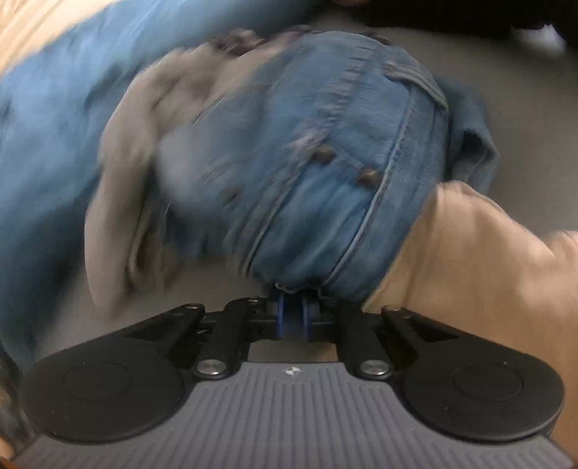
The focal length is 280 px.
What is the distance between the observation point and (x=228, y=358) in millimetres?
63

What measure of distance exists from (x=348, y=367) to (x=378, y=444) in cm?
2.4

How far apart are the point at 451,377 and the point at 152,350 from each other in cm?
7.7

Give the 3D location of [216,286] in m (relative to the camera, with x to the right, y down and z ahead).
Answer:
(-0.054, 0.038, 0.198)

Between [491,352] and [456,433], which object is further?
[491,352]

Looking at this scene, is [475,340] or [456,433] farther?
[475,340]

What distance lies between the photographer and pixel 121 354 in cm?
6.0

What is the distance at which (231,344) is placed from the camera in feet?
0.230

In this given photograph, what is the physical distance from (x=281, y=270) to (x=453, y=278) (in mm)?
74

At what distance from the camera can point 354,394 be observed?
2.07 inches

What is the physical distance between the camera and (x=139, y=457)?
0.032 metres

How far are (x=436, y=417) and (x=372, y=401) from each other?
0.015 meters

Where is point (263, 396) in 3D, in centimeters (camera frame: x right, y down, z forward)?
(-0.6, 3.5, 5.2)

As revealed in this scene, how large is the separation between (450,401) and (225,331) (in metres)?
0.063

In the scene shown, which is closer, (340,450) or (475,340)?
(340,450)

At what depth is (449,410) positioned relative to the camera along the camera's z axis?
0.043 meters

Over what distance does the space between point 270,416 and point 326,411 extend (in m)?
0.012

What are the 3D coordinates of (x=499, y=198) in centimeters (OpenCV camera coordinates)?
(15.7, -2.8, 16.3)

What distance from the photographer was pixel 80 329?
26.5 cm

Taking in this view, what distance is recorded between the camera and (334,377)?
0.058 meters

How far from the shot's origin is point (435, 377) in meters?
0.053
